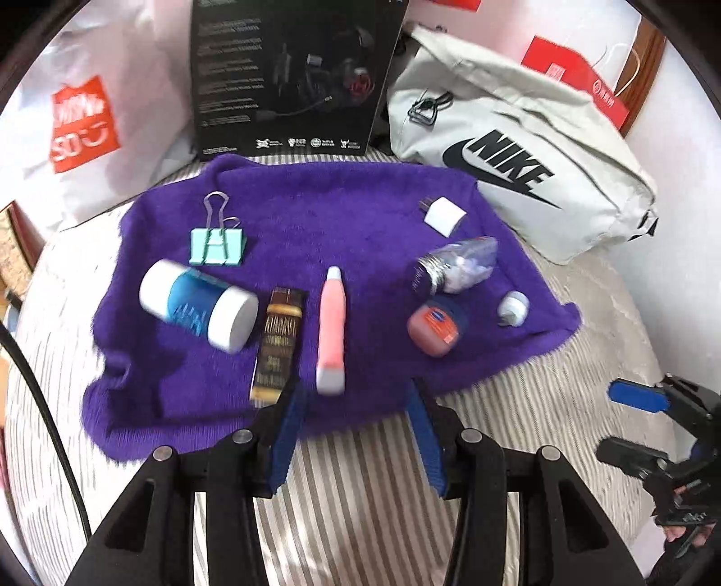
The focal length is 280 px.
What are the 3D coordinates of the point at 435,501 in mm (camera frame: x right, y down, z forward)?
(50, 119, 139)

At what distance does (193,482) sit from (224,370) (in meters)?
0.101

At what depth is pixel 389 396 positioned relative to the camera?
0.158 m

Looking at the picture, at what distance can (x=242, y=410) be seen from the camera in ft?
0.475

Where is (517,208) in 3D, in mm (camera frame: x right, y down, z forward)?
(183, -119, 260)

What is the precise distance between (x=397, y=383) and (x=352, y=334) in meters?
0.044

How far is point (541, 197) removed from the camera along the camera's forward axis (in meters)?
0.234

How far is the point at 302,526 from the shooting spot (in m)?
0.121

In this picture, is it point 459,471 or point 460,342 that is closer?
point 459,471

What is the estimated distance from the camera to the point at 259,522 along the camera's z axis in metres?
0.117

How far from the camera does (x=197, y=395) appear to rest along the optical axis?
144 mm

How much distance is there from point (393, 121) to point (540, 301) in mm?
263

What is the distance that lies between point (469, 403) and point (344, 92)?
1.051ft

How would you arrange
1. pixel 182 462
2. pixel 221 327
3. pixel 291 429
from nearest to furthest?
1. pixel 182 462
2. pixel 291 429
3. pixel 221 327

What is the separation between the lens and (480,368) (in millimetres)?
151

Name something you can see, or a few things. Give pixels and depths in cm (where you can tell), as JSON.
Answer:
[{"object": "small white plug", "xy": [511, 309], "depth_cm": 20.0}, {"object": "white charger", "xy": [444, 215], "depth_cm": 23.3}, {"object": "brown box", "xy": [275, 349], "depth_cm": 15.8}, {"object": "small orange jar", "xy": [435, 326], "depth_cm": 17.5}, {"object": "white shopping bag", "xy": [85, 121]}, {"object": "teal binder clip", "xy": [218, 245], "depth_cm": 18.3}]

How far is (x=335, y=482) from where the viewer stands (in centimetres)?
13.9

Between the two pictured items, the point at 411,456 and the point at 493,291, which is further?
the point at 493,291
